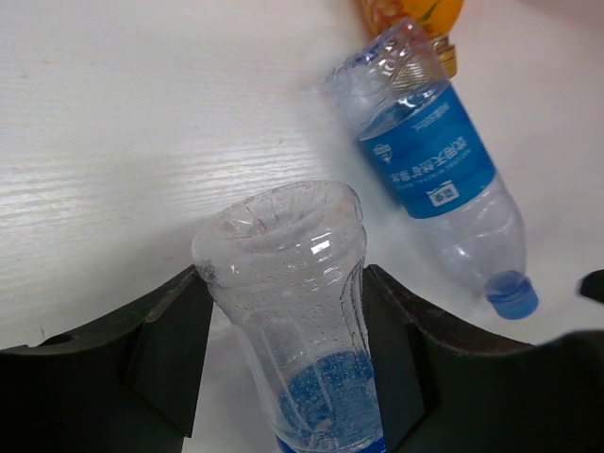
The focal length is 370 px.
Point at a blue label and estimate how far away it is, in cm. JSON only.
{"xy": [432, 159], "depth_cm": 21.1}
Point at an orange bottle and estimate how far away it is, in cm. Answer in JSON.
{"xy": [437, 16], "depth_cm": 22.0}
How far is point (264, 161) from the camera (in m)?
0.218
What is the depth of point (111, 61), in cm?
18.0
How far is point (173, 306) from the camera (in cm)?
10.2
